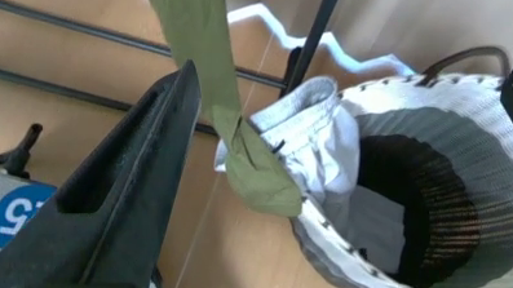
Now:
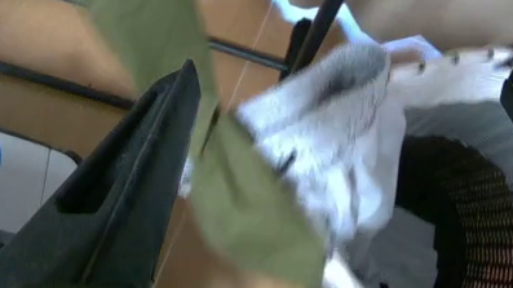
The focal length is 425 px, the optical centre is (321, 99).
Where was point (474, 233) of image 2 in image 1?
[434, 211]
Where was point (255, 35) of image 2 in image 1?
[259, 61]
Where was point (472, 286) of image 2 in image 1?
[433, 251]
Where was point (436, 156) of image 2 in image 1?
[401, 151]
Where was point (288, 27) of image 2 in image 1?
[286, 54]
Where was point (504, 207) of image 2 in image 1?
[454, 188]
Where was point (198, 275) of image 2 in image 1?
[220, 244]
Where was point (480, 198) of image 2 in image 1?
[437, 183]
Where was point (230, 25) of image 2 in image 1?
[239, 53]
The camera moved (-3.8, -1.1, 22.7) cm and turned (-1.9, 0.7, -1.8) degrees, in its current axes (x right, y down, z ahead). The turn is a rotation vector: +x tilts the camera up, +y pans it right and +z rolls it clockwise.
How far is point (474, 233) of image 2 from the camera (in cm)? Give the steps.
In image 1: (434, 211)
Lens distortion: small
Without the rotation = (434, 211) rotated by (1.9, -0.7, 1.8) degrees = (424, 199)
Disparity in x = 424 - 474 = -50 px
Pixels from centre = 424 - 321 = 103 px
Depth = (focal length * move right - pixels from centre * move ahead) / disparity = (425 * (-3.8) - 103 * 22.7) / (-50) = (-1615 - 2338.1) / (-50) = -3953.1 / (-50) = 79.1 cm
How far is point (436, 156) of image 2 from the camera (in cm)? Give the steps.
In image 1: (401, 151)
Lens distortion: small
Without the rotation = (401, 151) rotated by (1.9, -0.7, 1.8) degrees = (394, 139)
Disparity in x = 394 - 436 = -42 px
Pixels from centre = 394 - 321 = 73 px
Depth = (focal length * move right - pixels from centre * move ahead) / disparity = (425 * (-3.8) - 73 * 22.7) / (-42) = (-1615 - 1657.1) / (-42) = -3272.1 / (-42) = 77.9 cm
